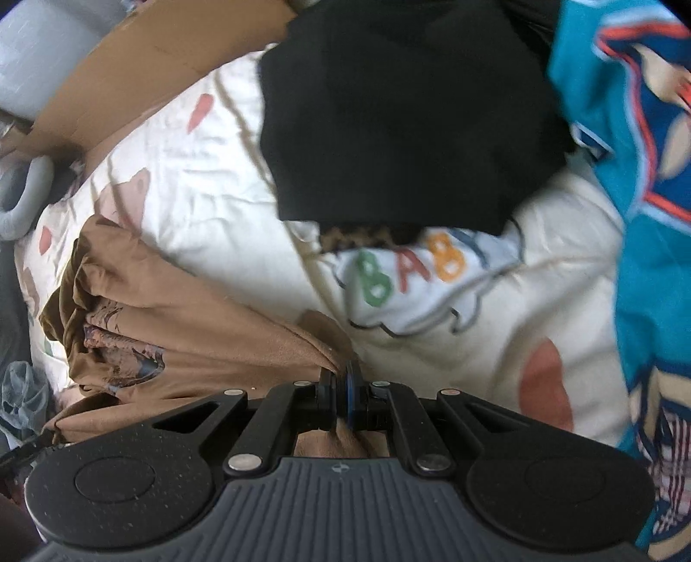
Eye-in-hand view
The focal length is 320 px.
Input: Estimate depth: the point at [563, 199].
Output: 24.1 centimetres
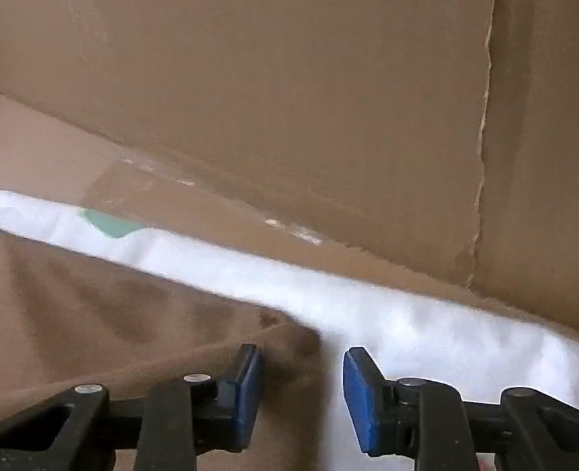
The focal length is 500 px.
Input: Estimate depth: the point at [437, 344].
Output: 17.7 centimetres
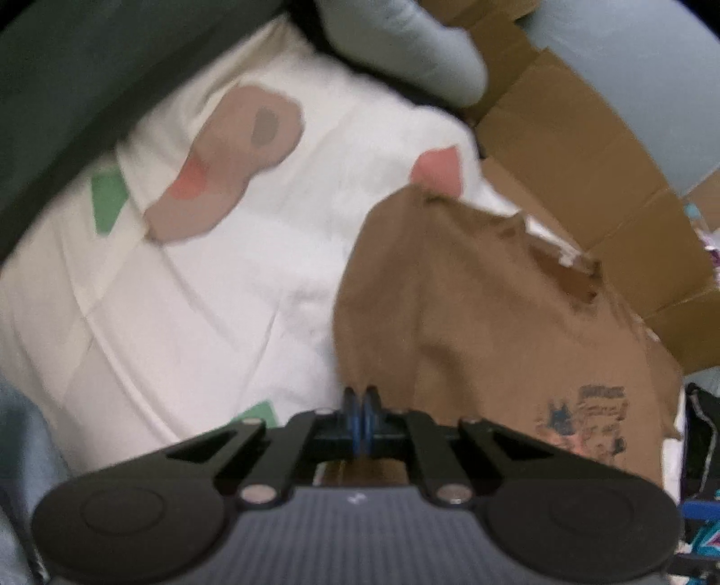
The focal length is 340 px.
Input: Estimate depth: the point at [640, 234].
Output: 39.6 centimetres
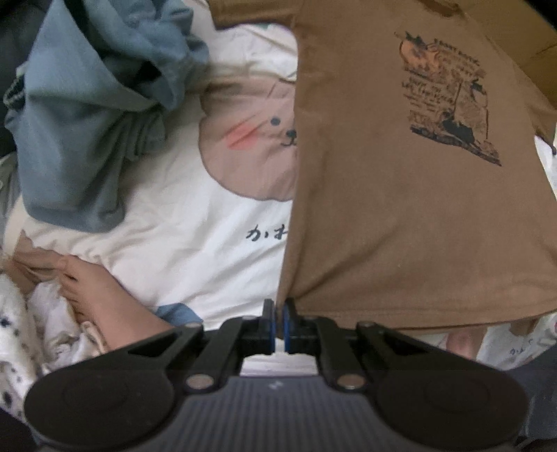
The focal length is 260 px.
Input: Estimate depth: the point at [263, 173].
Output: 27.9 centimetres
